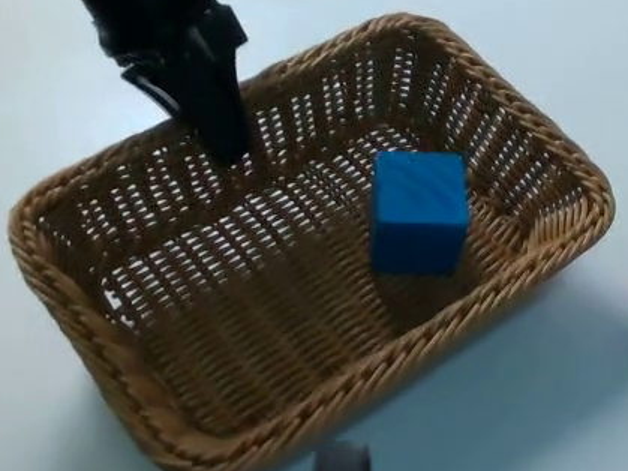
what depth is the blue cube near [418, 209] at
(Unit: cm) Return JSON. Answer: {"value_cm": 51.4}
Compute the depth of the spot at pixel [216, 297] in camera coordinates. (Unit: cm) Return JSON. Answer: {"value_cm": 54.6}
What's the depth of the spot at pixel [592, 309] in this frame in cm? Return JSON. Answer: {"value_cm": 54.0}
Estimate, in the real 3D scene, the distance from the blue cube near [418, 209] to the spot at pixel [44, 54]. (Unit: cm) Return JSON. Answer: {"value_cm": 37.7}
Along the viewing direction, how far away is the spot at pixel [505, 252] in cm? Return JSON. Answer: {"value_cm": 56.3}
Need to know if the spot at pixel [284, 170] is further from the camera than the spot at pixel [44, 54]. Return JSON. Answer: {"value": false}
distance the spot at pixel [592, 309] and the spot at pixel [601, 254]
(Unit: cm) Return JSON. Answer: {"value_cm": 4.7}
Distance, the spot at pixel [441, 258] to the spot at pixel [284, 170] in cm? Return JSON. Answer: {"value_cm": 12.8}
